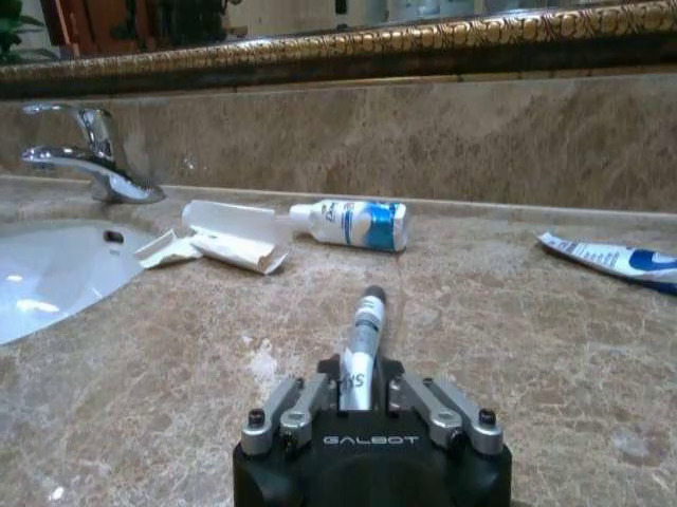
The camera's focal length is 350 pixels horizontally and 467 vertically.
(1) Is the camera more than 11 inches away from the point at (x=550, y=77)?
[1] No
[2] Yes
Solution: [2]
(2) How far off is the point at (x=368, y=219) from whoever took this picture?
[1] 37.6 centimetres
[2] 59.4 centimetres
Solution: [1]
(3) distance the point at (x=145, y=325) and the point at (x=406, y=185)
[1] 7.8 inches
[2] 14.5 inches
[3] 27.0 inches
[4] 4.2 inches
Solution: [2]
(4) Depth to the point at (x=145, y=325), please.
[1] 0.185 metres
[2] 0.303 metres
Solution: [2]
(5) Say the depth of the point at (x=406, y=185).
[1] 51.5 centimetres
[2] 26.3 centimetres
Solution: [1]
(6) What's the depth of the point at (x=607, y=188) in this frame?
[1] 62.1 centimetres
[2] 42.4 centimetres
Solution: [2]
